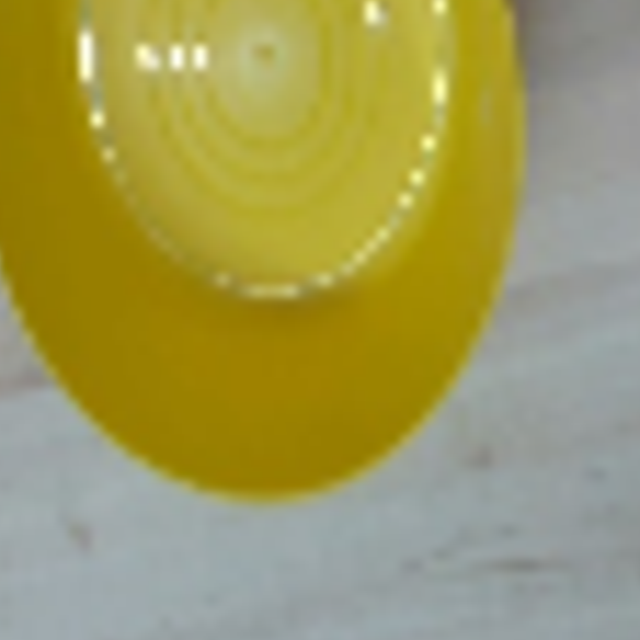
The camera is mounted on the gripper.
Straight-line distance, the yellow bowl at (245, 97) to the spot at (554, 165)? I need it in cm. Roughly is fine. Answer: 8
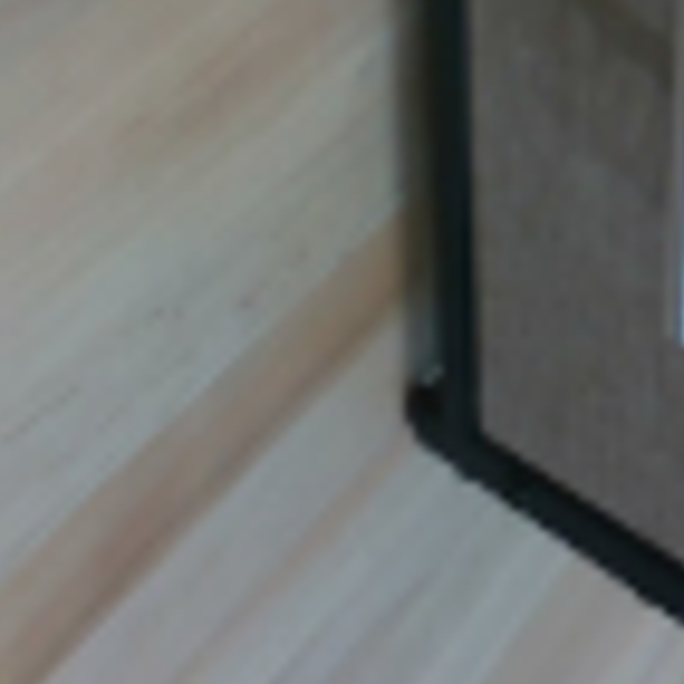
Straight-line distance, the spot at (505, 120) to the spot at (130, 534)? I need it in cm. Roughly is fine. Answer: 16
